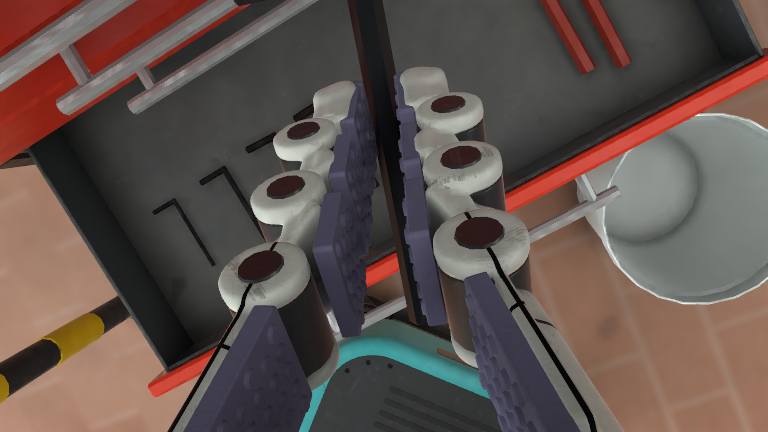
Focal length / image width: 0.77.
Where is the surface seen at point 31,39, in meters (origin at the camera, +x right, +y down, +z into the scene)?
(-0.162, -0.081, 0.273)

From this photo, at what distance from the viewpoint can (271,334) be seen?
8.8 cm

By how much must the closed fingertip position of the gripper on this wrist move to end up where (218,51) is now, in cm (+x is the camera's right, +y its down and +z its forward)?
(-12.0, -10.1, 28.3)

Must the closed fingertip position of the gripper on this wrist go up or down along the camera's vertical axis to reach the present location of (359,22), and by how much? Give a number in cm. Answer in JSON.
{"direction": "up", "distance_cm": 3.3}

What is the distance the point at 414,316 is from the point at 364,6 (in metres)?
0.086

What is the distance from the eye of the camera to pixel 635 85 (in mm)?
533

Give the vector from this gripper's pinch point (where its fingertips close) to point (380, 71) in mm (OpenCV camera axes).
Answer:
(-1, -21, 10)

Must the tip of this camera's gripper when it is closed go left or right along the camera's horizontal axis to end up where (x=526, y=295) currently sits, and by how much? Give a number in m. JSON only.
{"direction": "right", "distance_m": 0.021}

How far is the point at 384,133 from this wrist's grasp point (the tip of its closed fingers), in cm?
1.4

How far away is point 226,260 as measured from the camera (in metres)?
0.600

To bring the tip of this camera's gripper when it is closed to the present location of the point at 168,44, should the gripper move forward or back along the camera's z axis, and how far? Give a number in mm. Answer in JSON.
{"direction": "forward", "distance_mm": 204}

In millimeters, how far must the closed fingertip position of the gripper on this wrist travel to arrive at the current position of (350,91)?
16

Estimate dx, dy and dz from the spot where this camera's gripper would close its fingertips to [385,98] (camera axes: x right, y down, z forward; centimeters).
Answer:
(0.0, -1.4, 1.1)

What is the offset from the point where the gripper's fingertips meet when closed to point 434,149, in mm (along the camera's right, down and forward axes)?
(10, 4, -30)

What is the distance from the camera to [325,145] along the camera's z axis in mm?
132

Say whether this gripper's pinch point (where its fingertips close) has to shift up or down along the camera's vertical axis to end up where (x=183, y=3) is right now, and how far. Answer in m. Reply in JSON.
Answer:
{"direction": "up", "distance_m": 0.128}

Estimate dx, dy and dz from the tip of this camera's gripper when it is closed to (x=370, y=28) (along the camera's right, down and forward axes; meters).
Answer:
(-0.004, -0.032, 0.009)

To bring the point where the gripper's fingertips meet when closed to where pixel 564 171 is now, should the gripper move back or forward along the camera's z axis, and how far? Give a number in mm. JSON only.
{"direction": "forward", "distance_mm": 334}
